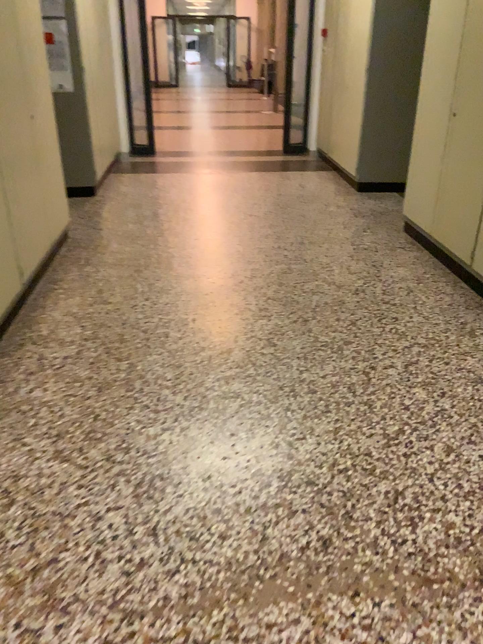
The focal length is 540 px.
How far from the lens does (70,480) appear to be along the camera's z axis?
1865 mm

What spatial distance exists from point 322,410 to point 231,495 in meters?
0.62

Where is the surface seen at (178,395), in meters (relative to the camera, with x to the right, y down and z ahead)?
(-0.27, 0.35, 2.34)

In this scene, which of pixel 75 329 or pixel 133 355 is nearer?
pixel 133 355

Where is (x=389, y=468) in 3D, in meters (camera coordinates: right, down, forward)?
(0.54, 0.55, 1.93)

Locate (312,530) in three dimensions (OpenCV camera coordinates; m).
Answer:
(0.22, 0.68, 1.68)

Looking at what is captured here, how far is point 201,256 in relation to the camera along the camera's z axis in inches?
153

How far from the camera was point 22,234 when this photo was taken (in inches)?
113

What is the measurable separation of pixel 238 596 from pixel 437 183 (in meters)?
2.98

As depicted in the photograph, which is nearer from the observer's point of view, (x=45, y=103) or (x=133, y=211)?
(x=45, y=103)

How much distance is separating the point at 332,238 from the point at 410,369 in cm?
192

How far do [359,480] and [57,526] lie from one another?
1.01 meters

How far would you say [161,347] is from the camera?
2.71 meters

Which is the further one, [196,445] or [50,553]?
[196,445]

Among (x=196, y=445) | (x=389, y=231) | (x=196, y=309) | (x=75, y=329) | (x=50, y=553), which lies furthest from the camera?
(x=389, y=231)

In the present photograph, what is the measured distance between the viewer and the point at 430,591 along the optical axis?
149 cm

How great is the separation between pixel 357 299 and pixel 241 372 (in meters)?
1.07

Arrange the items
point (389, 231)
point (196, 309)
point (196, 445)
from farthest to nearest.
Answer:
point (389, 231) → point (196, 309) → point (196, 445)

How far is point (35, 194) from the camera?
3.21 meters

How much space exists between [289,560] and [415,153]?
2.89 meters

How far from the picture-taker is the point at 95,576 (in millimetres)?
1527

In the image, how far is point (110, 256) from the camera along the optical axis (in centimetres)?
387

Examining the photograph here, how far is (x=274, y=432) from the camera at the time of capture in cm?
211
